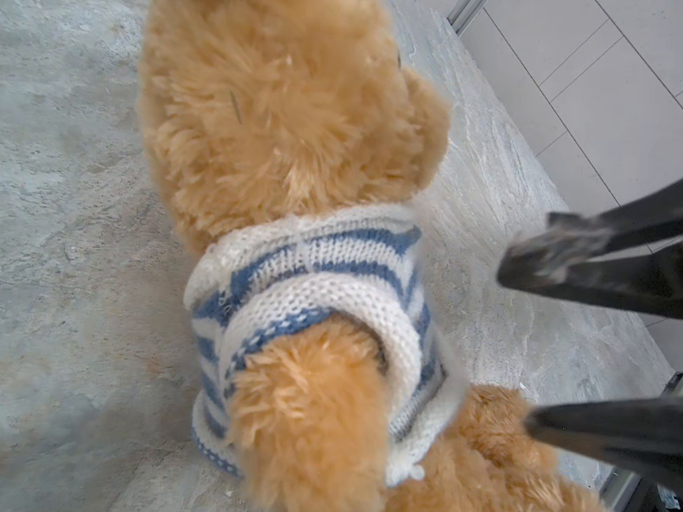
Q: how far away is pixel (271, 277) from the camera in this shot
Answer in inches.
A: 3.7 inches.
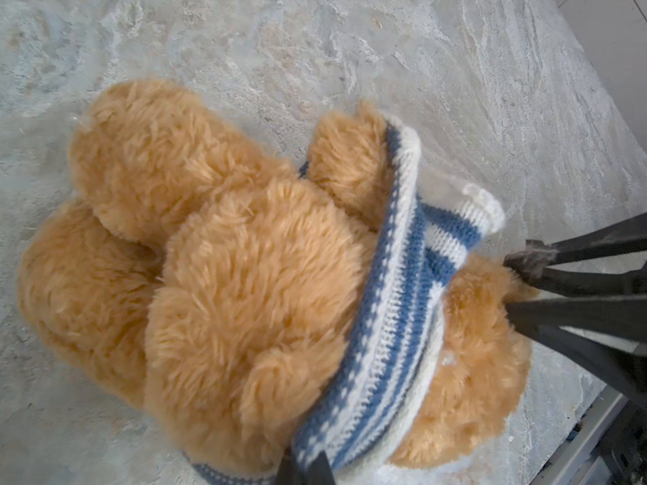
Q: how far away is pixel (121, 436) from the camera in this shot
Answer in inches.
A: 6.5 inches.
